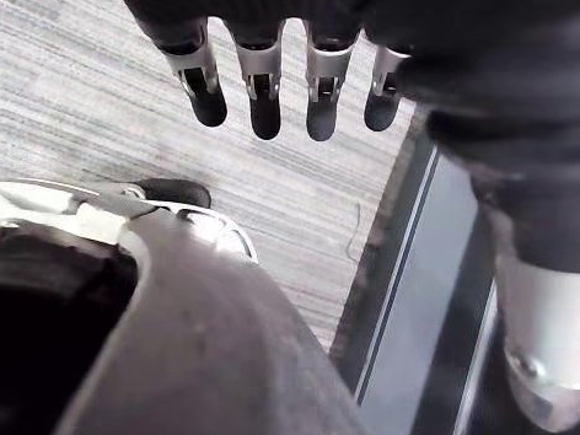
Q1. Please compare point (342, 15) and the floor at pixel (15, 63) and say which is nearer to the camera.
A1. The nearer one is point (342, 15).

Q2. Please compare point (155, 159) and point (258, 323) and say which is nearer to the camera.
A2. The nearer one is point (258, 323).

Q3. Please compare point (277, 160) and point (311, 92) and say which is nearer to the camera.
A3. The nearer one is point (311, 92).

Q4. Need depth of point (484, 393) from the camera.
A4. I'd say 0.580 m.

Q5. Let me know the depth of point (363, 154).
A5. About 0.664 m from the camera.

